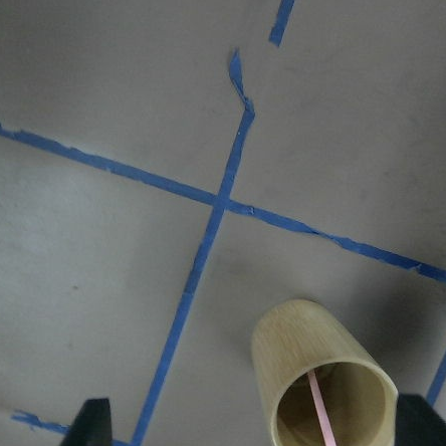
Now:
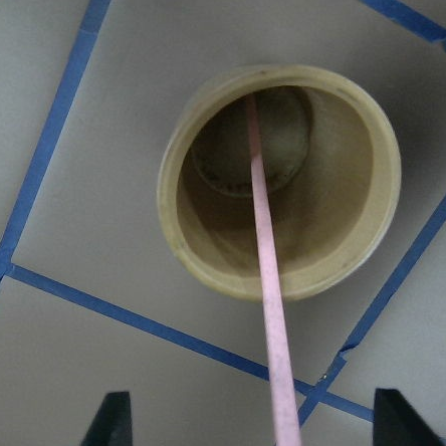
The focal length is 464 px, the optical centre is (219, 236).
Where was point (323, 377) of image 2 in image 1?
out of view
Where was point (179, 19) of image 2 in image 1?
[244, 278]
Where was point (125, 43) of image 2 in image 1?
[211, 297]
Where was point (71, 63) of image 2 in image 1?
[178, 313]
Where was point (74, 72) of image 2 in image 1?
[180, 318]
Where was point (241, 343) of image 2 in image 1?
out of view
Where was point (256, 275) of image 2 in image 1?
out of view
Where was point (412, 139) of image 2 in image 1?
[409, 329]
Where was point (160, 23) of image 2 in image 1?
[232, 282]
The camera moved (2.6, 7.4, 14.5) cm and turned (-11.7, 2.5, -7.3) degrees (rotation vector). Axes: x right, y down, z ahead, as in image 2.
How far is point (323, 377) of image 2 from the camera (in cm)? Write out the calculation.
In image 1: out of view, so can't triangulate
Depth by eye ≈ 33.4 cm
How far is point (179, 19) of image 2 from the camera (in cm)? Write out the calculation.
In image 1: (244, 278)
Lens distortion: small
Without the rotation = (244, 278) rotated by (11.7, -2.5, 7.3) degrees = (224, 185)
Disparity in y = 185 − 19 = 166 px
Pixels from centre = 185 − 236 = -51 px
Depth = (focal length × move down − pixels from centre × move ahead) ÷ disparity = (464 × 7.4 − (-51) × 14.5) ÷ 166 = (3433.6 − (-739.5)) ÷ 166 = 4173.1 ÷ 166 = 25.1 cm
